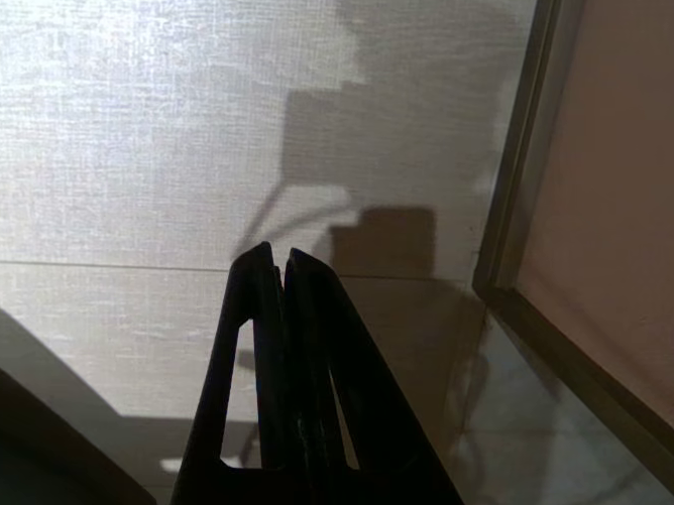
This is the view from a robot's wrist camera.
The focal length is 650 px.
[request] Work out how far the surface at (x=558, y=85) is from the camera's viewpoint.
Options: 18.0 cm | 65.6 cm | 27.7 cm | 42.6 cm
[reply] 42.6 cm
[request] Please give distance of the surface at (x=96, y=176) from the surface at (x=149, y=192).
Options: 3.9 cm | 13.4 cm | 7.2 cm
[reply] 3.9 cm
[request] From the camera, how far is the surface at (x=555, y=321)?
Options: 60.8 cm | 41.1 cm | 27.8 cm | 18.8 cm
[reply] 41.1 cm
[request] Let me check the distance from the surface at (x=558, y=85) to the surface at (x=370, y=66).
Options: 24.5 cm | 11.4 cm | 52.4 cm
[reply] 11.4 cm
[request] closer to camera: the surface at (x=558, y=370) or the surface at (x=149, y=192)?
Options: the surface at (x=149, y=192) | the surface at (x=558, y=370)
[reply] the surface at (x=558, y=370)
